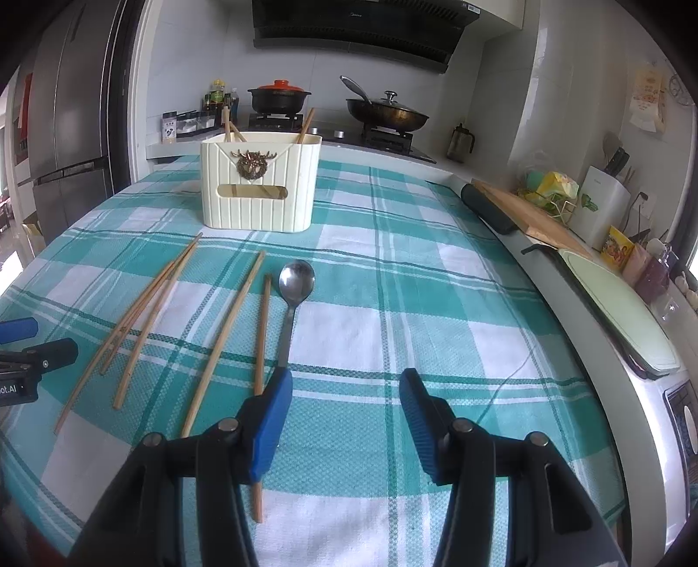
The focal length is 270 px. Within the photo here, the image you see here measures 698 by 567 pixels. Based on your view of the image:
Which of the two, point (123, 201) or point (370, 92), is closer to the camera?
point (123, 201)

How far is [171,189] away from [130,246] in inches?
9.63

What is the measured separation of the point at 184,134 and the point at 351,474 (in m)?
1.105

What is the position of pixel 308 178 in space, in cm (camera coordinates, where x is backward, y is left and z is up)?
(-31.5, 4.6, 15.8)

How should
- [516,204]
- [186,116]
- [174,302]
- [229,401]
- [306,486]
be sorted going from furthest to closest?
[186,116]
[516,204]
[174,302]
[229,401]
[306,486]

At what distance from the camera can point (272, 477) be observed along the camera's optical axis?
0.133 metres

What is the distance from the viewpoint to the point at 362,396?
0.627ft

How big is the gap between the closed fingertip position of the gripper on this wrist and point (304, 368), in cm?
8.0

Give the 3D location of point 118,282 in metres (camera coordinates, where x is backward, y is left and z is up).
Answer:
(-0.228, 0.263, 0.022)

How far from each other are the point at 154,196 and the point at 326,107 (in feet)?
3.258

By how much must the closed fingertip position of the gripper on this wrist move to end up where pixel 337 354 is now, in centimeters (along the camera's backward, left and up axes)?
(-8.9, 0.7, -0.7)

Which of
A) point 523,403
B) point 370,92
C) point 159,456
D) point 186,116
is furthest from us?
point 370,92

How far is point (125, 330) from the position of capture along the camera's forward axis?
0.186 m

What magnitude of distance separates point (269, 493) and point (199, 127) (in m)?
1.164

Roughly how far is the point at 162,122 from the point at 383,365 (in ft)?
3.419

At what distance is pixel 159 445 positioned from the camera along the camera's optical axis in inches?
2.32

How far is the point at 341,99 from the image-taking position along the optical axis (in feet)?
3.306

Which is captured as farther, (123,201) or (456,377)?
(123,201)

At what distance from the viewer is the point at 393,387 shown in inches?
7.88

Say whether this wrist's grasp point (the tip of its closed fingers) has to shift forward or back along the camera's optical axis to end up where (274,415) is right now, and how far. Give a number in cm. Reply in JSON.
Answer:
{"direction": "back", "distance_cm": 4.1}

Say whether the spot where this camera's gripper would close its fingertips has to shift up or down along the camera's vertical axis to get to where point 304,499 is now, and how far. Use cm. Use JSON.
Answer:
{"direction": "down", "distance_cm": 8.0}

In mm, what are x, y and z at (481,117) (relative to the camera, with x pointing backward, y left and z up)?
(-875, -613, 827)

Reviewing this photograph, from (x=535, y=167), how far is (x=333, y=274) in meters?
0.855

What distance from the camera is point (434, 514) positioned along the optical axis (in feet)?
0.405

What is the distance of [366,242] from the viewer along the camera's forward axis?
372 millimetres

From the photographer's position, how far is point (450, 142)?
3.409 feet
